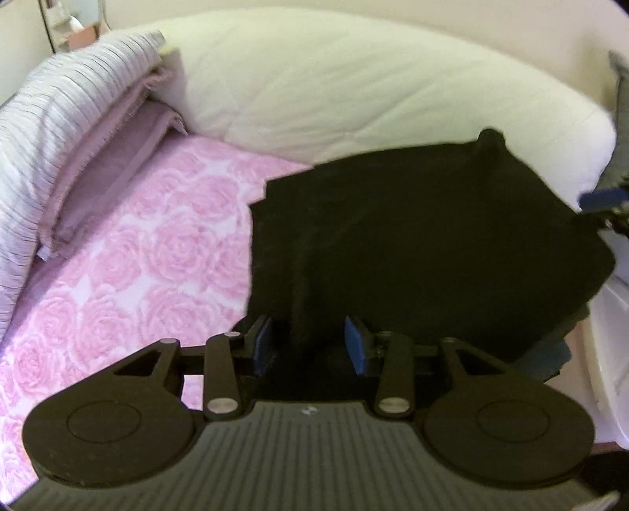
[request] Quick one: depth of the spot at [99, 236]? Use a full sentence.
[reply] The spot at [99, 236] appears at a camera distance of 0.469 m.
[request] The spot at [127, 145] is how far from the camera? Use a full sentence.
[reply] Relative to the camera, the spot at [127, 145] sits at a depth of 0.460 m.
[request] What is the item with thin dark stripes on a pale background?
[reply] It is a pillow.
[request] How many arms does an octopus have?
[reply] An octopus has eight arms.
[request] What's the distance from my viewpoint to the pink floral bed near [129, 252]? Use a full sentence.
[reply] The range from the camera to the pink floral bed near [129, 252] is 0.449 m.
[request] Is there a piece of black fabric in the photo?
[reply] Yes, a piece of black fabric is in the photo.
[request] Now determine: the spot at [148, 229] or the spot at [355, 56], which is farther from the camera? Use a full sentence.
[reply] Checking the spot at [148, 229] against the spot at [355, 56], the farther from the camera turns out to be the spot at [148, 229].
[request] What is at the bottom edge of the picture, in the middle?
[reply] A robotic gripper
